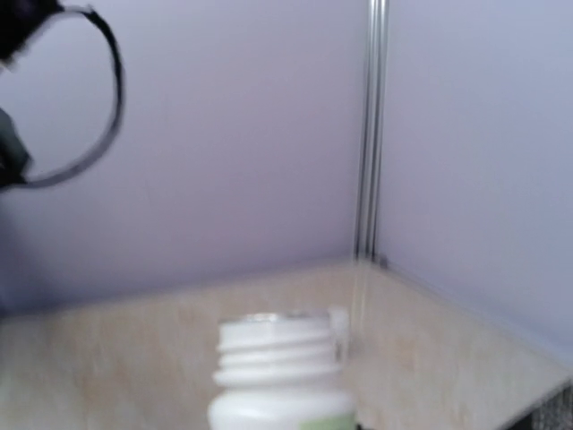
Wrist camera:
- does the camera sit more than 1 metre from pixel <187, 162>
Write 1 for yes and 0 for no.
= 0
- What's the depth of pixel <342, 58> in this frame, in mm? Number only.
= 859
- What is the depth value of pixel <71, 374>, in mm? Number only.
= 516
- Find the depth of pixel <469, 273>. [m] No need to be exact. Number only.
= 0.74
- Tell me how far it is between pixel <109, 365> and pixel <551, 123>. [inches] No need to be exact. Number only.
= 27
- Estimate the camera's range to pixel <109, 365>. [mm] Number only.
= 543
